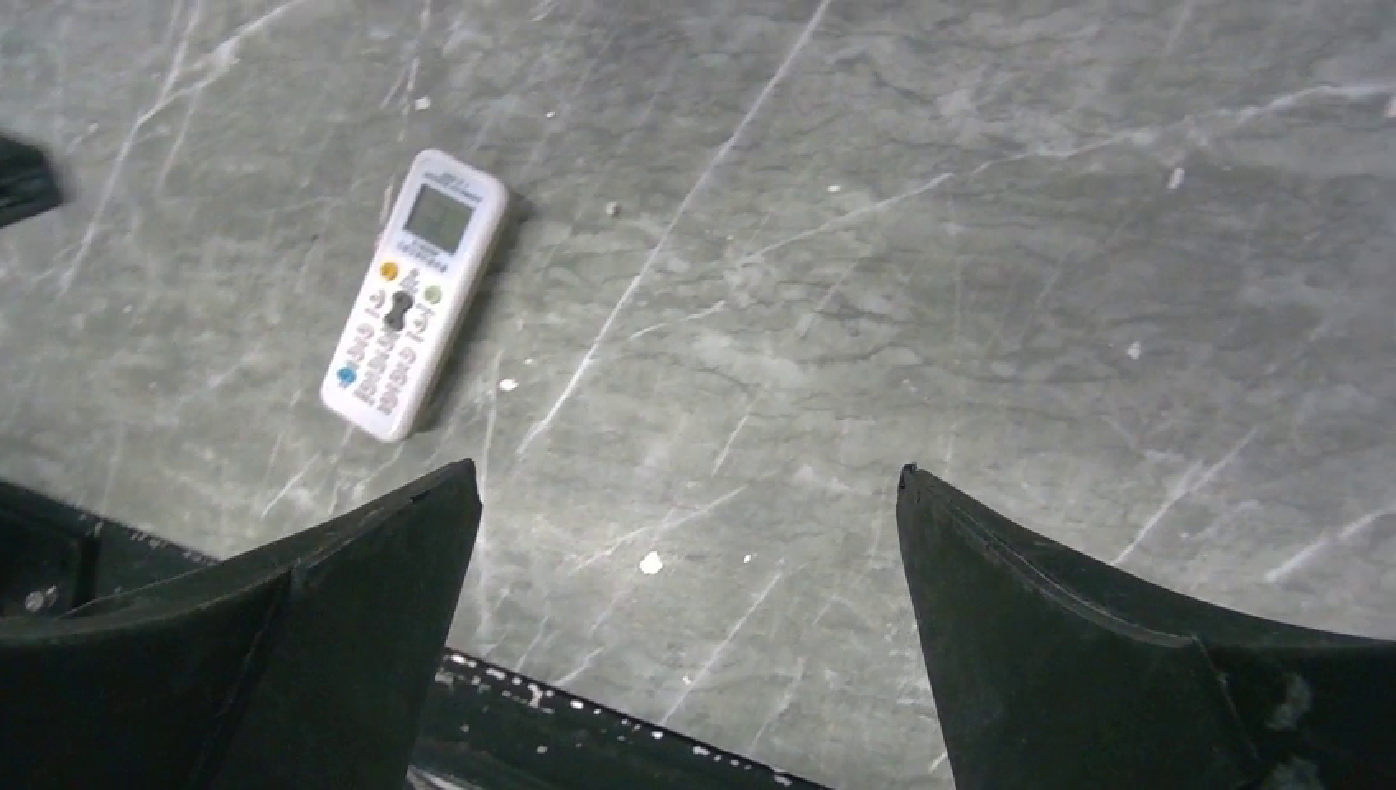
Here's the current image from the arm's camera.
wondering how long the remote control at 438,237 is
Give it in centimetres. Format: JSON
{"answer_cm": 13.0}
